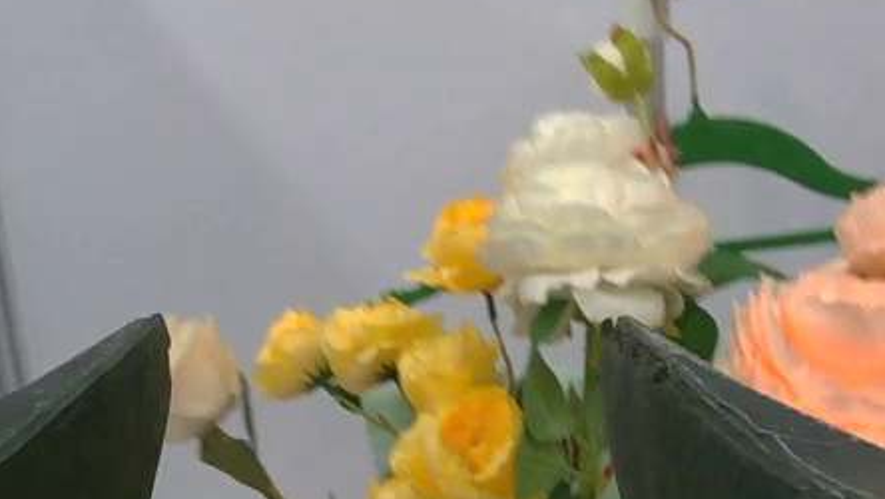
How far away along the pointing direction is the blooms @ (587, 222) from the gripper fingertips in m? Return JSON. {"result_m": 0.089}
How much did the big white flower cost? I can't tell its price from the photo.
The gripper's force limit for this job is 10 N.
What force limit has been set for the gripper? The gripper's force limit is 10 N.
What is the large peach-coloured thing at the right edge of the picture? A peach-coloured flower
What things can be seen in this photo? Flowers, a bud, leaves, stems, gripper fingers, a plain pale wall
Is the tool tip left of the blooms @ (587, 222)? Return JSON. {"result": true}
